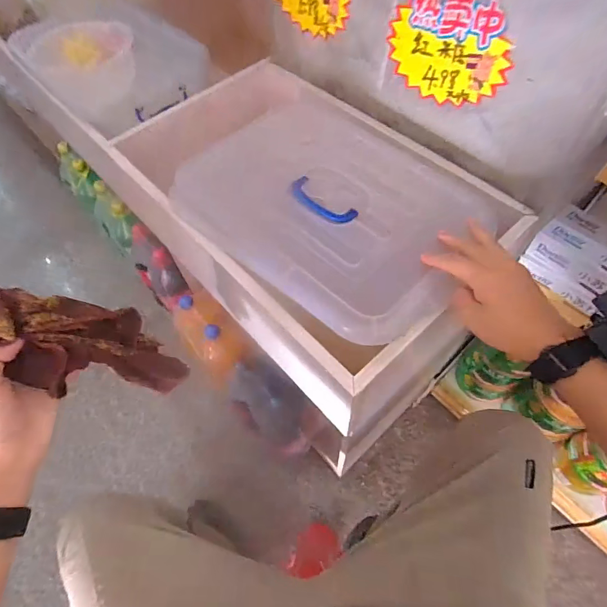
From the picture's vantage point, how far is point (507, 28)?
15.90 inches

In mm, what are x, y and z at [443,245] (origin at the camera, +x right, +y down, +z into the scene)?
(153, -63, 423)

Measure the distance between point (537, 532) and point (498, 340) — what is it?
322 mm

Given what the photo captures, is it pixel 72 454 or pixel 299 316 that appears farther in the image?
pixel 72 454

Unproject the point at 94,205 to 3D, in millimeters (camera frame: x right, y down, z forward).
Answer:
(-599, -281, 1110)

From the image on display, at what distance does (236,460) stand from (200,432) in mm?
134

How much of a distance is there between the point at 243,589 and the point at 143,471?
2.213 feet

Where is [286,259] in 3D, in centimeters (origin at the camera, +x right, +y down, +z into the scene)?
(-1.8, -4.7, 41.6)

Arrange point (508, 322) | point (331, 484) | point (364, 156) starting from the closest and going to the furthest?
point (508, 322) → point (364, 156) → point (331, 484)

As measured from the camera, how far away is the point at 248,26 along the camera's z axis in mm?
1143

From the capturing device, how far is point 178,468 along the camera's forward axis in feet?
3.585

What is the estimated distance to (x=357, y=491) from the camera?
1.024 meters

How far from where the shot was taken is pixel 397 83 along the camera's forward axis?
1.762ft

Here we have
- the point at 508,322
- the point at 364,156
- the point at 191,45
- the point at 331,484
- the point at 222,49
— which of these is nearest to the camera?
the point at 508,322

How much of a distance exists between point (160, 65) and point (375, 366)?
627 millimetres

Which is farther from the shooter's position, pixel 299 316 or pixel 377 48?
pixel 377 48

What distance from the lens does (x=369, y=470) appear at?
3.403ft

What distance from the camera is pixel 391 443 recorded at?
1042 mm

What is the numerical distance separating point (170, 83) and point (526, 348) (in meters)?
0.686

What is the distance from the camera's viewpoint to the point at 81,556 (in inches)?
20.63

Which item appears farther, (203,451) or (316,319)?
(203,451)

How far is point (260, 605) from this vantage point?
0.508 m

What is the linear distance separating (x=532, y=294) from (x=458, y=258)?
0.256 feet
